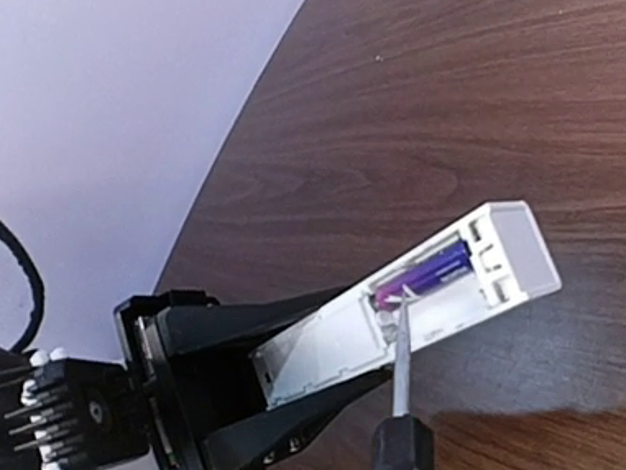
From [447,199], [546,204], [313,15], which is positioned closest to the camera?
[546,204]

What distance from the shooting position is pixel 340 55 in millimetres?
577

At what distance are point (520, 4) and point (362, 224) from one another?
21.1cm

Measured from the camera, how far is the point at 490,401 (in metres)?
0.255

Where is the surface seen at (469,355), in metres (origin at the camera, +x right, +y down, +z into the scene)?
(0.081, 0.063, 0.280)

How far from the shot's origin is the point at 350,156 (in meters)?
0.461

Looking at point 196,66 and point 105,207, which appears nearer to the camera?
point 105,207

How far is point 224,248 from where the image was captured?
568mm

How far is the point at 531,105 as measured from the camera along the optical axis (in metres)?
0.327

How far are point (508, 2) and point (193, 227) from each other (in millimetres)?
438

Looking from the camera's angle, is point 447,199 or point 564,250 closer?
point 564,250

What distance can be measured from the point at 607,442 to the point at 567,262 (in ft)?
0.311

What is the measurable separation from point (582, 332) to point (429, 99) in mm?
236

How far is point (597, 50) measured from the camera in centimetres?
30.4

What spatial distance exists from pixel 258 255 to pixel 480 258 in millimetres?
369

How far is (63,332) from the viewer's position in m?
0.646

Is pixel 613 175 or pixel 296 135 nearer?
pixel 613 175

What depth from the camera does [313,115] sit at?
0.555 metres

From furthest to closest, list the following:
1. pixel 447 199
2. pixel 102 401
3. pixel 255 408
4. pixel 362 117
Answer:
pixel 362 117 → pixel 447 199 → pixel 255 408 → pixel 102 401

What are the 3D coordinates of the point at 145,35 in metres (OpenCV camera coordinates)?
(-0.232, -0.270, 0.706)

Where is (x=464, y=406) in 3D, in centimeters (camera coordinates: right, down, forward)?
(7.6, 8.7, 26.7)

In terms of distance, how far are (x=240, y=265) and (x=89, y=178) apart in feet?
0.908

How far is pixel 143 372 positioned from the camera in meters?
0.231
